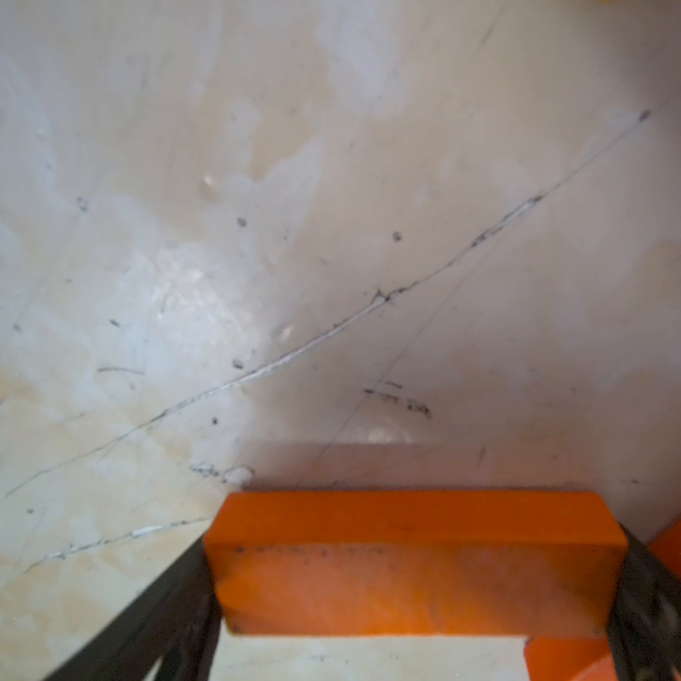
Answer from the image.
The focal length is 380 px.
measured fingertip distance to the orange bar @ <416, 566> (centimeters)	1.6
